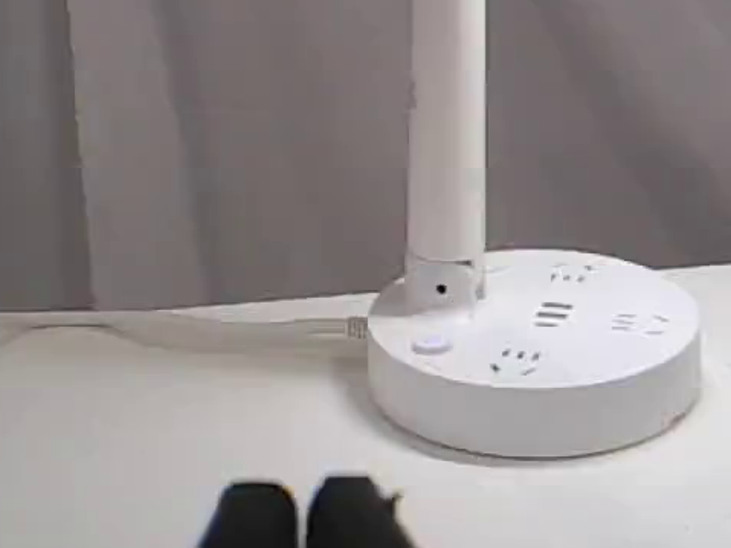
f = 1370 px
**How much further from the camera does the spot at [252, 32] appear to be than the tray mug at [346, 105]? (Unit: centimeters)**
not found

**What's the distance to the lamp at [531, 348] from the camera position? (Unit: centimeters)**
approximately 59 cm

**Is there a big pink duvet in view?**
no

